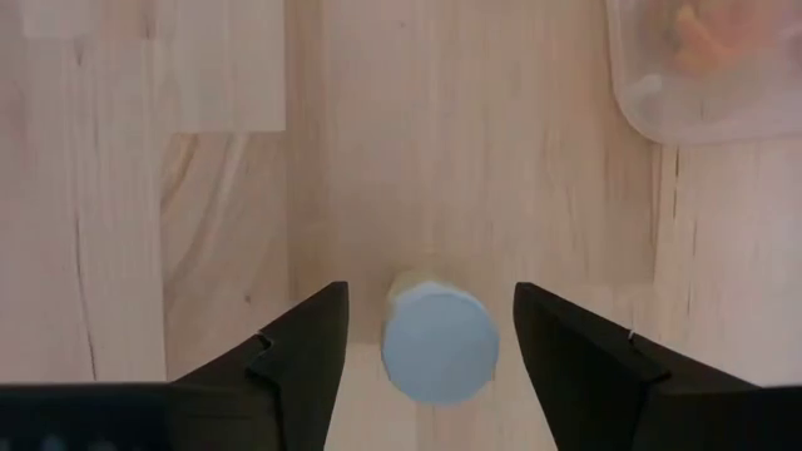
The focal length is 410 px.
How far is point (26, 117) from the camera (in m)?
0.144
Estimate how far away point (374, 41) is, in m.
0.153
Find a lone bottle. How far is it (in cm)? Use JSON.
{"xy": [439, 341], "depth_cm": 8.8}
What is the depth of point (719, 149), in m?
0.161
